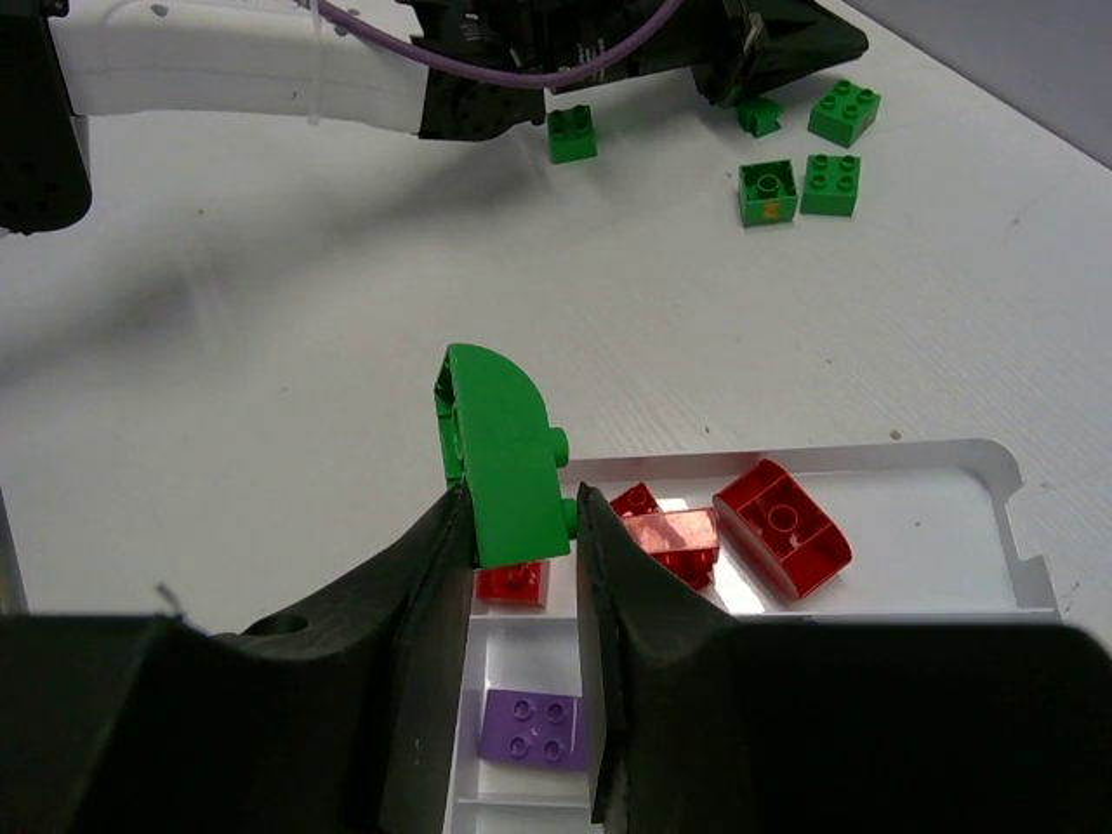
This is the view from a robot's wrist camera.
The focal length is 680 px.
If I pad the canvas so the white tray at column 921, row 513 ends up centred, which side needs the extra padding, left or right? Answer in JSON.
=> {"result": "right"}
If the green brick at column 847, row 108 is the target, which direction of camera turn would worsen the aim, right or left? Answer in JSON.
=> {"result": "left"}
